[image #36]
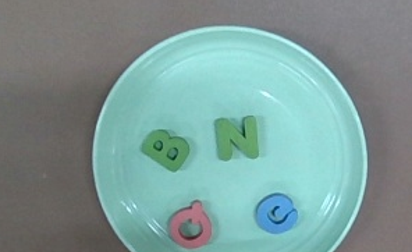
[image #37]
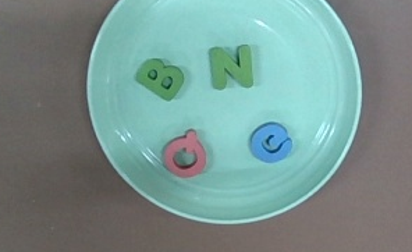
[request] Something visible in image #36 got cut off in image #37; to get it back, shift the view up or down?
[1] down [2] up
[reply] [2] up
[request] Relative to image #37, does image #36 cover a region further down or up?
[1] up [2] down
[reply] [1] up
